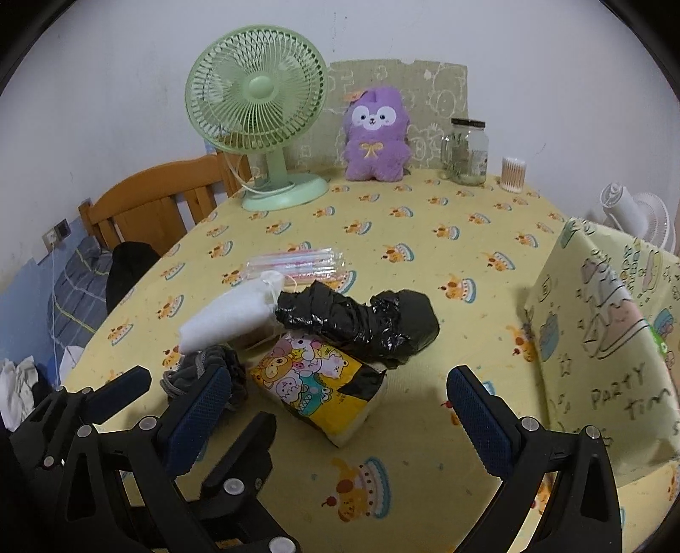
**Estimate the camera's range to the cartoon-printed tissue pack at 319,379.**
About 14.5cm.

**Estimate the camera's range to pixel 558,263.**
About 12.8cm.

**Estimate the camera's range to the green fan at 259,119.**
About 30.4cm.

**Estimate the camera's range to the purple plush at 376,132.**
About 44.0cm.

**Estimate the camera's range to the cotton swab tub at 513,175.**
About 41.3cm.

**Estimate the camera's range to the black plastic-wrapped roll at 361,323.**
About 15.7cm.

**Pixel 352,170 vs pixel 412,403: how much deeper into the scene is the first?**
Pixel 352,170 sits 34.9cm further back.

**How far is pixel 412,414 from the cartoon-printed tissue pack at 319,379?**
That's roughly 6.2cm.

